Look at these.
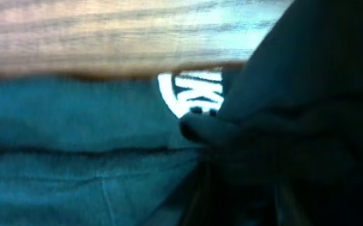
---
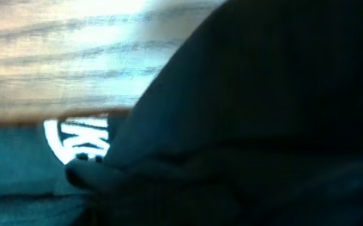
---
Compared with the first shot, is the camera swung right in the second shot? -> Yes
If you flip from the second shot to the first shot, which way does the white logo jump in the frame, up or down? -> Up
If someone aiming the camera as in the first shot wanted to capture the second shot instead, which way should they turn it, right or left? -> Right
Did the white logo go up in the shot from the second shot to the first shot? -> Yes
